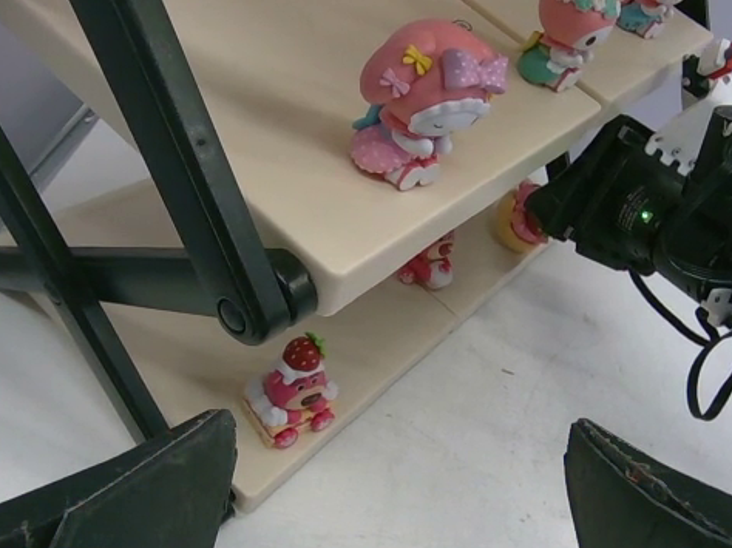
Prompt: When the strawberry-topped bear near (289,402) is moved to the pink toy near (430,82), does it go right or left in the photo?
Response: right

Prompt: Is the width of the pink toy larger than 14 millimetres? Write 1 for yes and 0 for no.
Response: 1

Prompt: From the strawberry-topped bear, which vertical direction in the image leads to the pink toy? Say up or down.
Response: up

Prompt: To end up at the pink toy, should the bottom board near (196,371) be nudged left or right?
Response: right

Prompt: In terms of distance from the camera, is the strawberry-topped bear closer or farther than the pink toy?
Response: farther

Prompt: To put the bottom board near (196,371) at the pink toy, which way in the frame must it move? Answer with up or down.
Response: up

Prompt: Depth check: is the bottom board near (196,371) closer to or farther from the camera than the pink toy is? Answer closer or farther.
Response: farther

